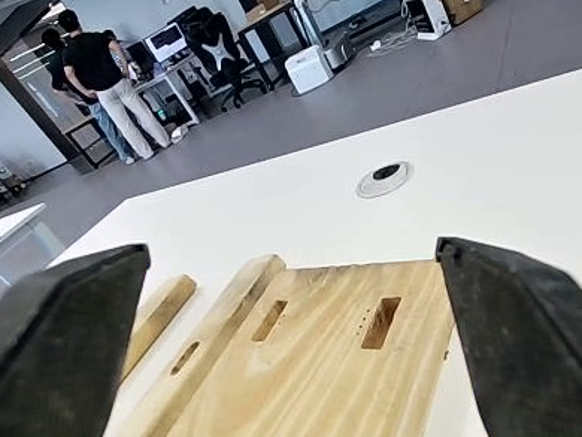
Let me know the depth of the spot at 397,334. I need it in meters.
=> 0.217 meters
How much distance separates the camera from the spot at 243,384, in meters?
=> 0.249 meters
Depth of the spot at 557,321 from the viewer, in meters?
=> 0.061 meters
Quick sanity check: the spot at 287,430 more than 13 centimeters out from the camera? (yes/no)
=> yes
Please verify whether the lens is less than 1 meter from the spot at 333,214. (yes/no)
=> yes
